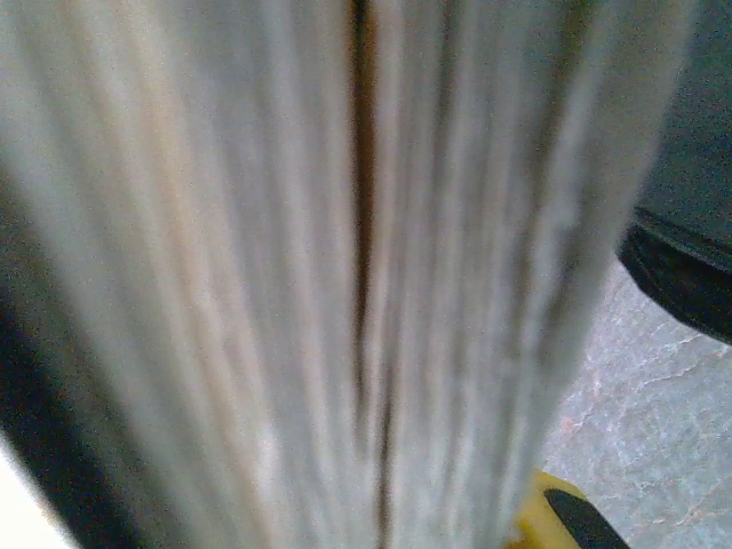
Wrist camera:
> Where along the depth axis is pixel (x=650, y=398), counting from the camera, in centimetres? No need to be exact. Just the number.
38
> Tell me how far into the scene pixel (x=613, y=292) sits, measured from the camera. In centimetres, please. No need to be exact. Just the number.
45
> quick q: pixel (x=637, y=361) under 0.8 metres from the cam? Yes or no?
yes
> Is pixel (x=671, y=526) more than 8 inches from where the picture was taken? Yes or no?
yes
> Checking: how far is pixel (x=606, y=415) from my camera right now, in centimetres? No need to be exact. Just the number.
44
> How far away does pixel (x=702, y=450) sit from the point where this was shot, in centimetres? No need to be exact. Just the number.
33
